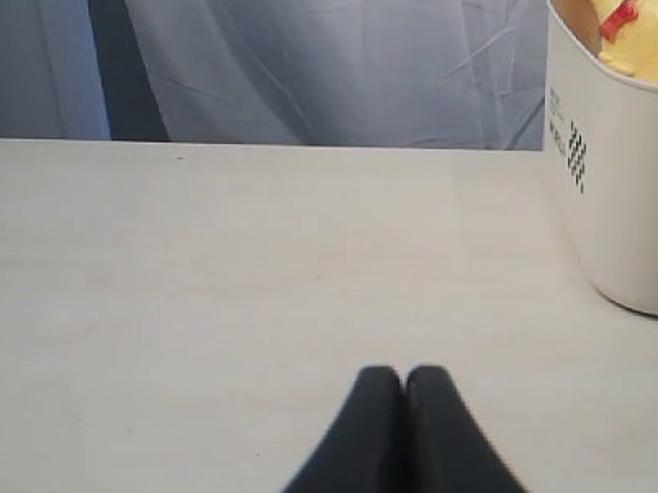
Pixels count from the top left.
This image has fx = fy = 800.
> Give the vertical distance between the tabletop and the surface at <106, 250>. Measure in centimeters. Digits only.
0.0
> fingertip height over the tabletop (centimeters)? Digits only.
19.6
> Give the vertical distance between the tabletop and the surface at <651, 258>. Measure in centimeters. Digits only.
4.3
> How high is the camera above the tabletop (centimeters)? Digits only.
28.0
